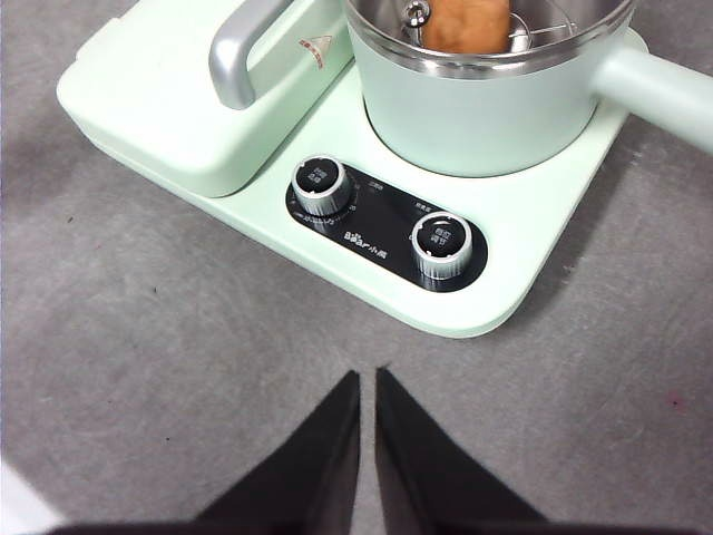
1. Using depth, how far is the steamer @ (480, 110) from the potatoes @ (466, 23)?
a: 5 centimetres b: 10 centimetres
a
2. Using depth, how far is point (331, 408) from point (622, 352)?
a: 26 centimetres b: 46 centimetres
a
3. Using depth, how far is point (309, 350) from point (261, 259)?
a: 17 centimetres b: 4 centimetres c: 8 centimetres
c
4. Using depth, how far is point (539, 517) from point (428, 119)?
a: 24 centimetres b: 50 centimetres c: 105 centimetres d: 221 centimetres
a
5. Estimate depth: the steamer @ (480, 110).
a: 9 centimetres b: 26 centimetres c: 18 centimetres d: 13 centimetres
b
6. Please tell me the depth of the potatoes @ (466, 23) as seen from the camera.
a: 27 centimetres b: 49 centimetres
a
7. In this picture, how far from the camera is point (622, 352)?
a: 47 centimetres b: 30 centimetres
b
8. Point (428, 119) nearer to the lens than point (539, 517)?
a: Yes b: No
b
